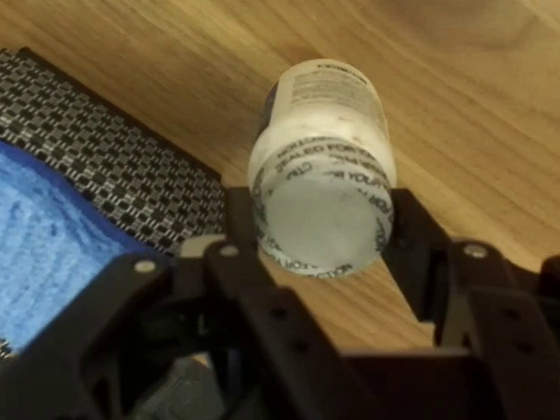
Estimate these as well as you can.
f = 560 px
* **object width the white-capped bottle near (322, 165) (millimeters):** 42
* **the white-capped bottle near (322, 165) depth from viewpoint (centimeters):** 15.1
